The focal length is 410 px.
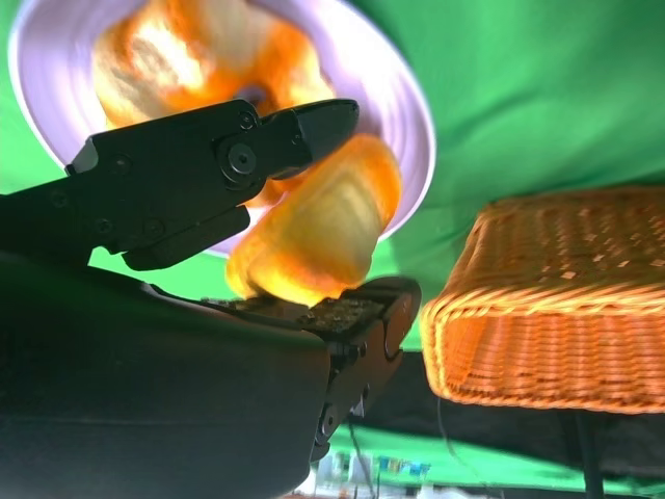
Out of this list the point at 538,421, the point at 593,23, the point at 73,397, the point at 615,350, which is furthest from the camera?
the point at 538,421

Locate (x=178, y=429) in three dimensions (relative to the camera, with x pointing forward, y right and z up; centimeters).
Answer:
(7.5, -3.0, -3.4)

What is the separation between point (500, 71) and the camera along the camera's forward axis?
0.560 ft

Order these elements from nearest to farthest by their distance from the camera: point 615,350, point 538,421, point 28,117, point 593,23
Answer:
point 593,23, point 28,117, point 615,350, point 538,421

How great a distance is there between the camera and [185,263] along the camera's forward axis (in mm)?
339

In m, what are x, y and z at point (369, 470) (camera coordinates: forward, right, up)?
(0.805, 0.064, -0.445)

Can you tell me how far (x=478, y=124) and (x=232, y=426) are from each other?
0.568ft

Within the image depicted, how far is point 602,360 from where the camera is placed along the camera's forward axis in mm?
304

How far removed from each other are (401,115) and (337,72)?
3.4 centimetres

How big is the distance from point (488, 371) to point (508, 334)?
0.109 ft

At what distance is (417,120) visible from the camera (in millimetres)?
171

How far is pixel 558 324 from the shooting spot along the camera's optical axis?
12.31 inches

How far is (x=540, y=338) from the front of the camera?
0.313 meters

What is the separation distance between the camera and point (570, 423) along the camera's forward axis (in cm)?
69.2

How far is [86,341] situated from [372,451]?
31.92 inches

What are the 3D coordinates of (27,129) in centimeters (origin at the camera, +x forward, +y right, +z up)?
(22.4, -17.4, 6.7)

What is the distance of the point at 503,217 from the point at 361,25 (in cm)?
13.5

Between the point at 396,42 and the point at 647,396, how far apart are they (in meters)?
0.312

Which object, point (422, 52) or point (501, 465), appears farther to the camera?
point (501, 465)

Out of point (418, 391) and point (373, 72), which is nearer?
point (373, 72)

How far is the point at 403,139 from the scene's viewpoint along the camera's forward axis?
0.186m

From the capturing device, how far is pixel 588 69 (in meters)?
0.166

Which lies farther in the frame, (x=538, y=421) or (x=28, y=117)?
(x=538, y=421)
